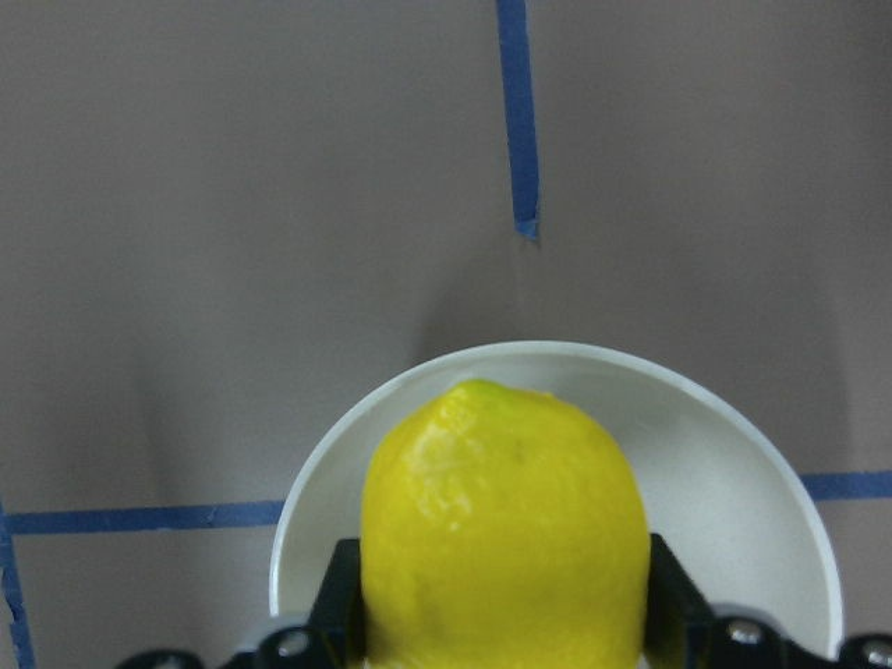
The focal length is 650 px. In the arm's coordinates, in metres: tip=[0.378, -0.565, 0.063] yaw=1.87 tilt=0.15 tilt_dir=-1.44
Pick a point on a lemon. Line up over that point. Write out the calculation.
Lemon: pixel (506, 544)
Spot straight below the gripper: (496, 569)
Gap right in the image ~ 0.005 m
Gap up in the image ~ 0.022 m
Image right, in the arm's axes = (cos(yaw), sin(yaw)) = (cos(1.87), sin(1.87)) = (-0.295, 0.956)
Image up, in the arm's axes = (-sin(yaw), cos(yaw)) = (-0.956, -0.295)
Move = gap right * image right + gap up * image up = 0.005 * (-0.295, 0.956) + 0.022 * (-0.956, -0.295) = (-0.023, -0.002) m
Goal = tip + move = (0.378, -0.565) + (-0.023, -0.002) = (0.355, -0.567) m
Length of the move = sqrt((-0.023)**2 + (-0.002)**2) = 0.023 m
Lined up before moving (within 0.02 m)? 0.023 >= 0.02, so no
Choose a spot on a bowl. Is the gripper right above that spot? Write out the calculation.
Bowl: pixel (732, 509)
Spot straight below the gripper: (496, 569)
Gap right in the image ~ 0.074 m
Gap up in the image ~ -0.008 m (measured parallel to the ground, though from here the point appears above the landing spot)
Image right, in the arm's axes = (cos(yaw), sin(yaw)) = (cos(1.87), sin(1.87)) = (-0.295, 0.956)
Image up, in the arm's axes = (-sin(yaw), cos(yaw)) = (-0.956, -0.295)
Move = gap right * image right + gap up * image up = 0.074 * (-0.295, 0.956) + (-0.008) * (-0.956, -0.295) = (-0.014, 0.073) m
Goal = tip + move = (0.378, -0.565) + (-0.014, 0.073) = (0.364, -0.492) m
Length of the move = sqrt((-0.014)**2 + 0.073**2) = 0.074 m
Lined up (within 0.02 m)? 0.074 >= 0.02, so no
